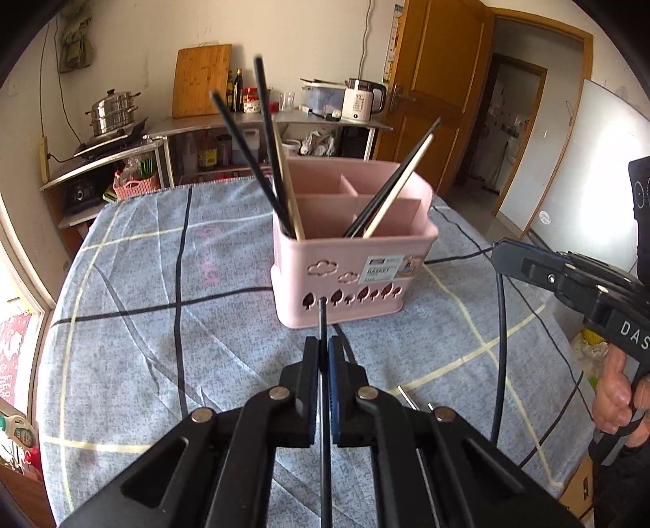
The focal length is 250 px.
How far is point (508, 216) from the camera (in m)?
2.230
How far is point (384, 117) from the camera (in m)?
1.154
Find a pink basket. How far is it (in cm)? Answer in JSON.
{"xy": [364, 277], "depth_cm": 22.6}
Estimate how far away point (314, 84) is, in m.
1.021
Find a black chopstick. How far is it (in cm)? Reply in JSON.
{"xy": [283, 217], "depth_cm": 15.7}
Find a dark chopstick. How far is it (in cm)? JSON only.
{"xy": [263, 90], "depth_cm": 8.9}
